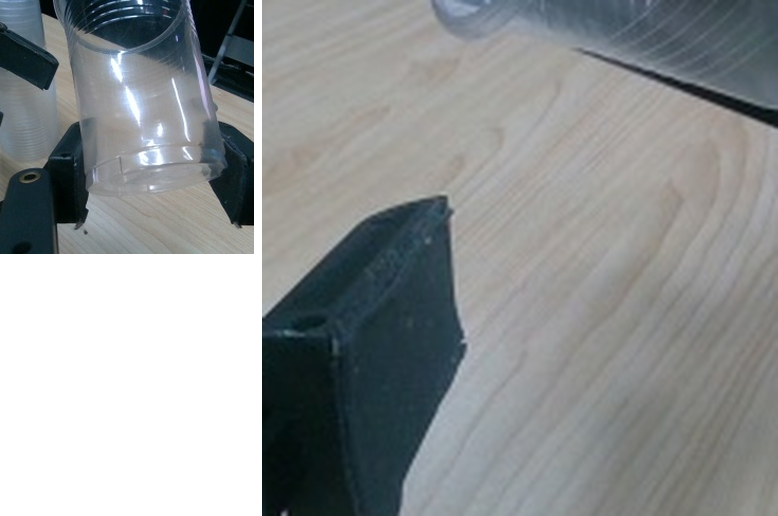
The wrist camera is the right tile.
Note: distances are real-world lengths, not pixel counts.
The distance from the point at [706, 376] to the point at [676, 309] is 0.035 meters.
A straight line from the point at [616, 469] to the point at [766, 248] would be 0.142 meters long.
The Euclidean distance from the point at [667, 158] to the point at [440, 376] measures 0.297 meters.
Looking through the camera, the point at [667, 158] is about 0.371 meters away.
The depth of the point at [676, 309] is 0.292 meters.
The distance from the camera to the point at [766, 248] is 0.322 meters.
